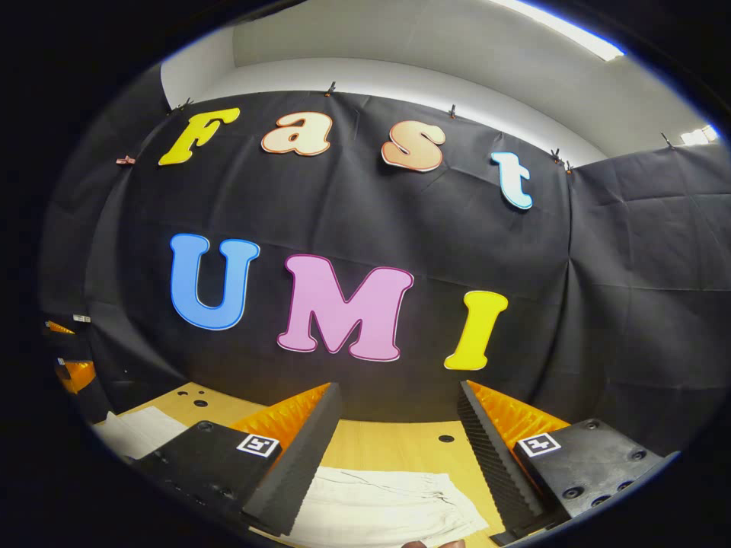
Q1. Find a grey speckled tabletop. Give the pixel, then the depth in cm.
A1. This image doesn't seem to have a grey speckled tabletop in it.

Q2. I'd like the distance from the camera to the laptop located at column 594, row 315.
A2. The camera can't see the laptop from here.

